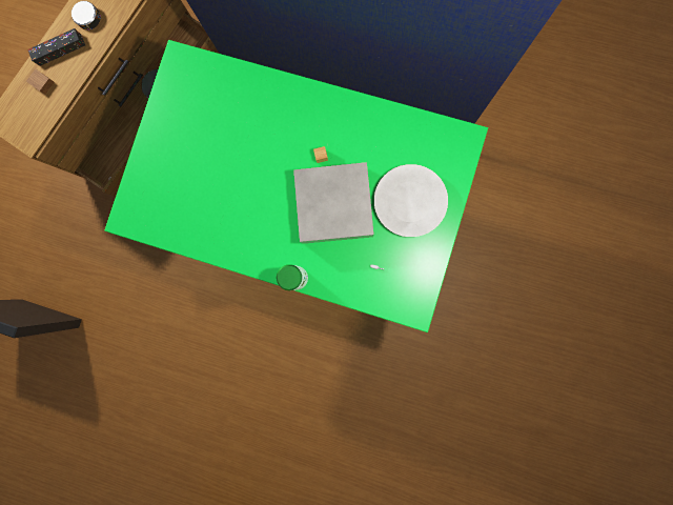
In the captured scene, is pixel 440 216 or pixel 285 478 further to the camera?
pixel 285 478

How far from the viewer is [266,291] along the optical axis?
1920 mm

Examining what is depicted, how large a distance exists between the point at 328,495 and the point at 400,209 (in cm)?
130.7

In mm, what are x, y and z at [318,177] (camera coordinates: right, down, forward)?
(-49, -200, 1179)

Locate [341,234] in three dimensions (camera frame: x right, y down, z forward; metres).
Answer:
(0.012, -0.048, 1.165)

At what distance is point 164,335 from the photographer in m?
1.933

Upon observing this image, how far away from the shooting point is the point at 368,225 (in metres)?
1.163

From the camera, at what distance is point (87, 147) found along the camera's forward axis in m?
1.667

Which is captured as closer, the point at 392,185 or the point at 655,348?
the point at 392,185

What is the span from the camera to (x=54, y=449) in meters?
1.928

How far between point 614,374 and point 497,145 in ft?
3.469

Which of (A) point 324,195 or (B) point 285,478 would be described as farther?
(B) point 285,478

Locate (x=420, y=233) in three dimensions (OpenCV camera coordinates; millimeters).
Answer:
(225, -52, 1194)

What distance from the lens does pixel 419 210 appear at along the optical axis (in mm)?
1216

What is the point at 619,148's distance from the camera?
1.872 m

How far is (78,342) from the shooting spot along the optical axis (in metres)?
1.954

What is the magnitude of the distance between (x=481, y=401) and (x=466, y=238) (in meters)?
0.680

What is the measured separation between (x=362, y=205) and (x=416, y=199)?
0.535ft

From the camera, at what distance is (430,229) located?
119.1cm

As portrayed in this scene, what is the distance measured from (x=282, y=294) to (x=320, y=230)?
0.805 m

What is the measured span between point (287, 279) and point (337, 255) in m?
0.182
